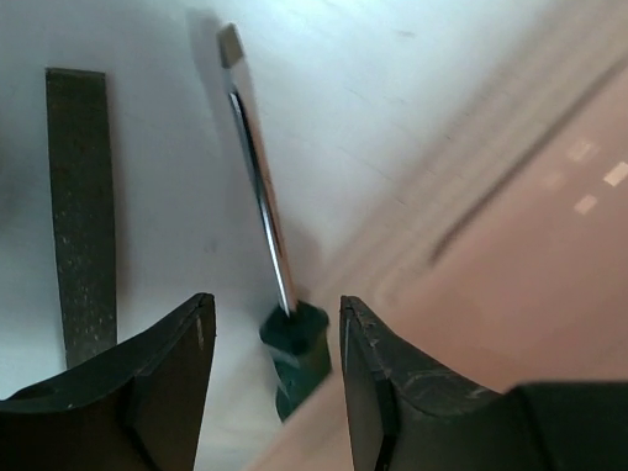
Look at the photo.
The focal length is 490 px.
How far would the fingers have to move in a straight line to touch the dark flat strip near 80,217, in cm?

6.1 cm

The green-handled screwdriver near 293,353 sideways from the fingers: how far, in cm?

0.5 cm to the right

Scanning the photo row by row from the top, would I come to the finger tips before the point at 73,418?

yes

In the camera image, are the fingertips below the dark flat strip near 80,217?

yes

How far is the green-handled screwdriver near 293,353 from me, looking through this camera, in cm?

17.1 cm

